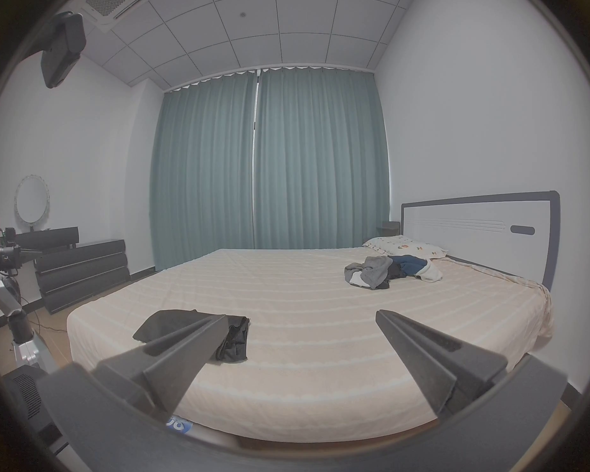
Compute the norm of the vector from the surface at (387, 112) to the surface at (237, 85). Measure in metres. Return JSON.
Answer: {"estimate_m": 2.076}
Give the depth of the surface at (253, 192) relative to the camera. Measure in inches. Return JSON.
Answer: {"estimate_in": 75.4}
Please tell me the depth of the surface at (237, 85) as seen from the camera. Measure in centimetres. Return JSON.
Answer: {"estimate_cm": 172.9}
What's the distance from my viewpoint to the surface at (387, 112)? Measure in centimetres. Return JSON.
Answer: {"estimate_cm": 162.4}
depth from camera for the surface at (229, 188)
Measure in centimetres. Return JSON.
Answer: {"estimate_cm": 191.3}
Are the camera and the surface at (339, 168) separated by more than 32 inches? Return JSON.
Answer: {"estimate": true}
